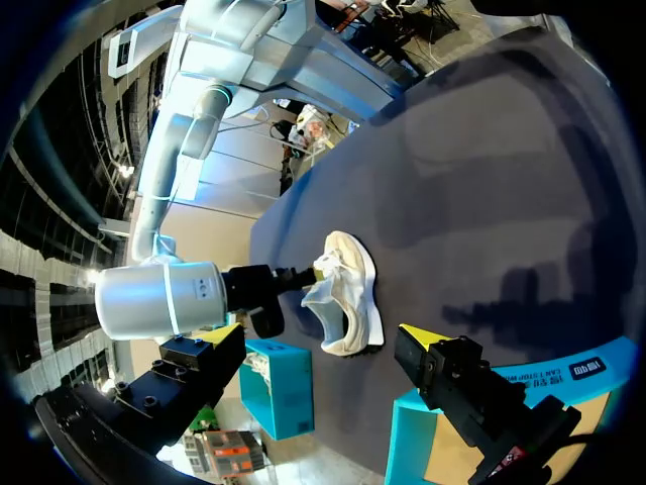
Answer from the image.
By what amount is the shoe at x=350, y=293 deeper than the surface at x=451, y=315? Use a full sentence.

Relative to the surface at x=451, y=315, the shoe at x=350, y=293 is further back by 0.110 m.

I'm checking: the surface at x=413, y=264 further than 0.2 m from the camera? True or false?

True.

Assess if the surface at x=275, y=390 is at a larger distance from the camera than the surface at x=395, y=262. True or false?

True.

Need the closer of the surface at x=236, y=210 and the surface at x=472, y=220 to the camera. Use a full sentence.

In this photo, of the surface at x=236, y=210 and the surface at x=472, y=220, the one closer to the camera is the surface at x=472, y=220.

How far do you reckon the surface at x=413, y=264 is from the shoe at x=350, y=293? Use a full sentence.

The shoe at x=350, y=293 lies at a distance from the surface at x=413, y=264 of about 0.134 m.

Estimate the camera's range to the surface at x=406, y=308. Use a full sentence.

The range from the camera to the surface at x=406, y=308 is 0.375 m.

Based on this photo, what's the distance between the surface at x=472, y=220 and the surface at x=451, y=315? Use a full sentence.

The 3D distance between the surface at x=472, y=220 and the surface at x=451, y=315 comes to 0.163 m.

